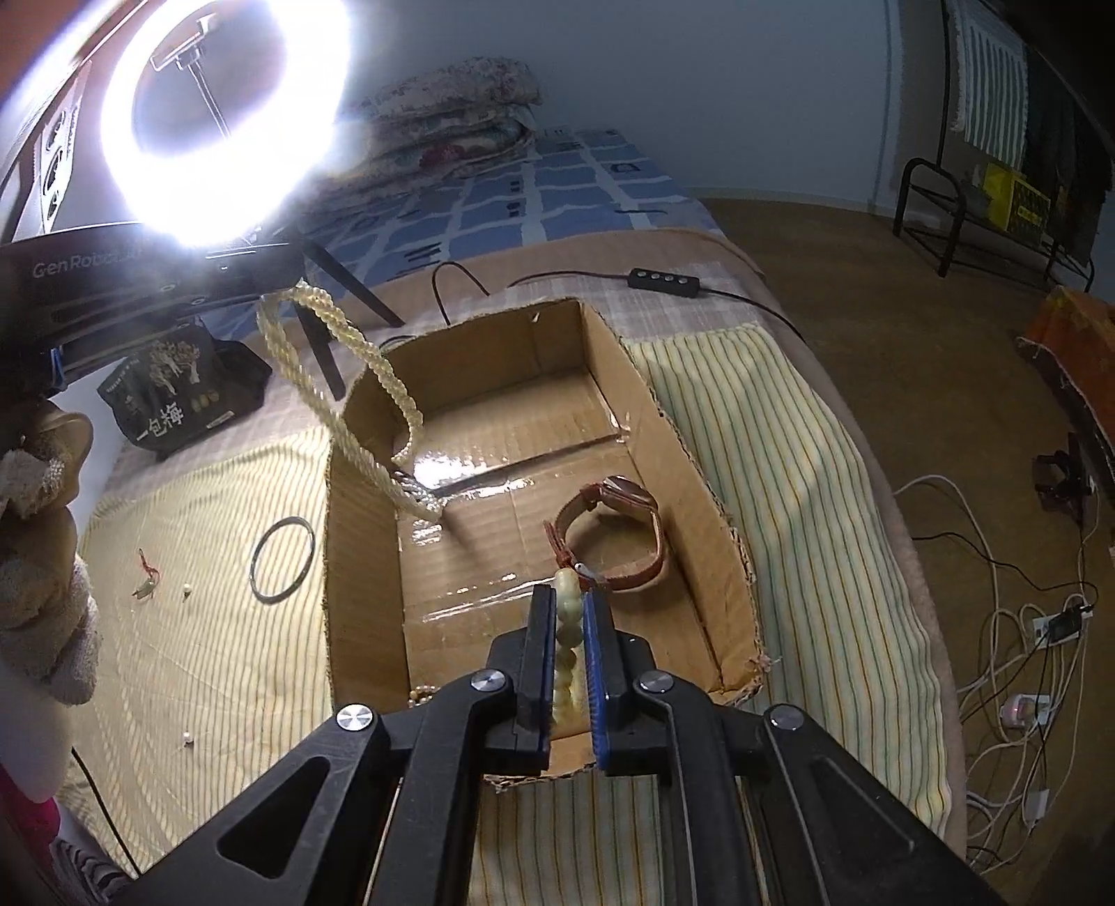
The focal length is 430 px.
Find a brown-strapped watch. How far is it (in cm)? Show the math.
Location: (617, 492)
Endpoints: (589, 484), (628, 589)
Span in pixels = √((628 - 589)² + (589 - 484)²) = 112 px
Actual span ≈ 5.9 cm
Distance from the camera = focal length × actual span / span in pixels = 430 × 5.9 / 112 = 22.7 cm
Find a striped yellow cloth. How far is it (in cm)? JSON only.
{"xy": [845, 640], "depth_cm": 17.9}
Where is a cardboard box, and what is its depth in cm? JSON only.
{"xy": [532, 401], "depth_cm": 29.9}
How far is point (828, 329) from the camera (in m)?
0.824
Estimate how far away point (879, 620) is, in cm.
18.0
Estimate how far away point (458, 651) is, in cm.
20.7
